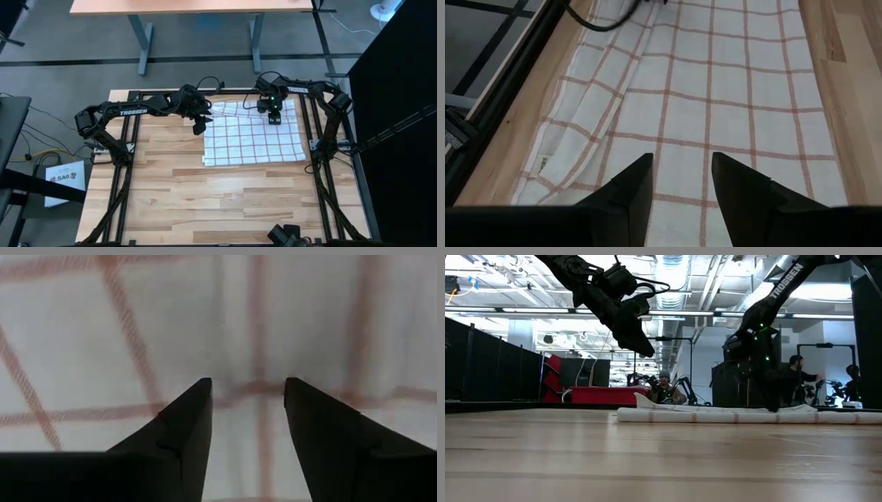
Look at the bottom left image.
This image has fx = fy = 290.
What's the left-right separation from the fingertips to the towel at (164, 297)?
Should be 3.1 cm to the left.
